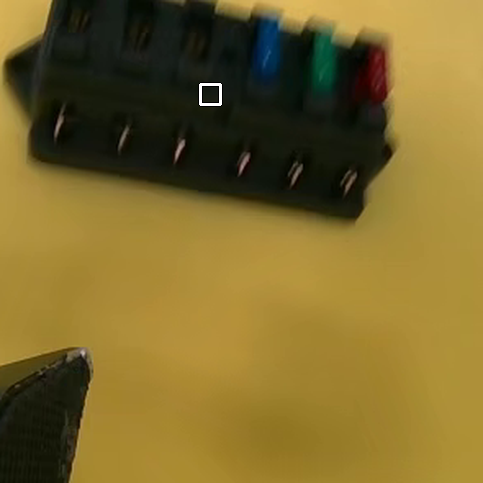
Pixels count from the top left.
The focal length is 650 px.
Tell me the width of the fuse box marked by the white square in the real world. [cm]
4.7 cm wide.

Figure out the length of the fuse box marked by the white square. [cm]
About 9.7 cm.

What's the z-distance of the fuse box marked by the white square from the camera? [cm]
About 15.6 cm from the camera.

